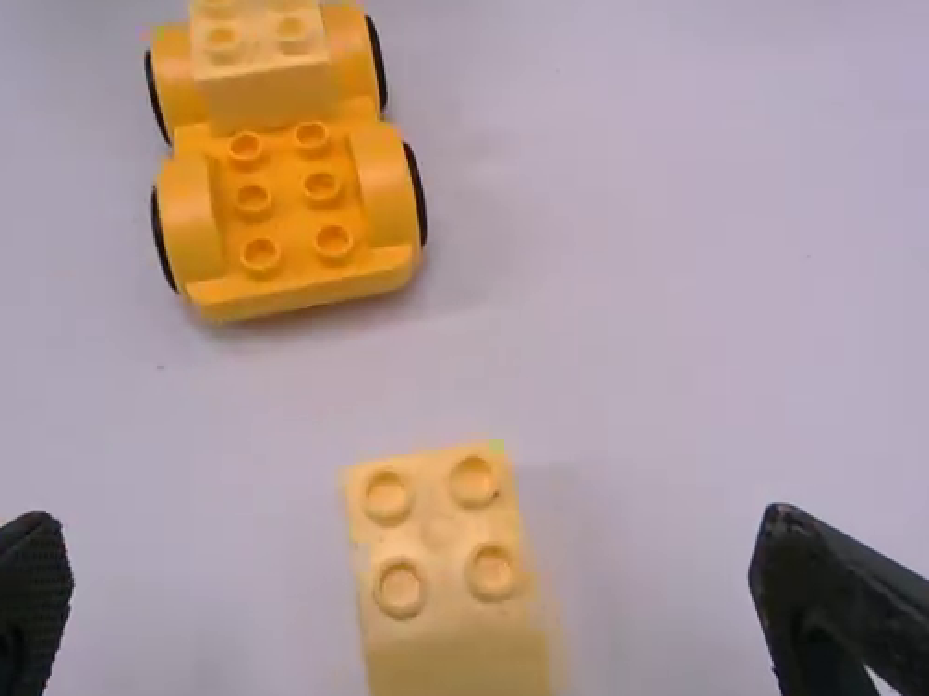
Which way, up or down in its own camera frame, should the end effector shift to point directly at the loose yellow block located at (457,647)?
Down
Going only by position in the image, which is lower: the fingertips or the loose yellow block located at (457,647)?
The loose yellow block located at (457,647)
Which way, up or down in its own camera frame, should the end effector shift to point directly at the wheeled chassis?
Up
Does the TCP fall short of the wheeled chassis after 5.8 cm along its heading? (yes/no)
Yes
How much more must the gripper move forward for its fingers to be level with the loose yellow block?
0.7 cm
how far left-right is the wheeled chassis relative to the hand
Left: 2.6 cm
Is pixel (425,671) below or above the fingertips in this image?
Below
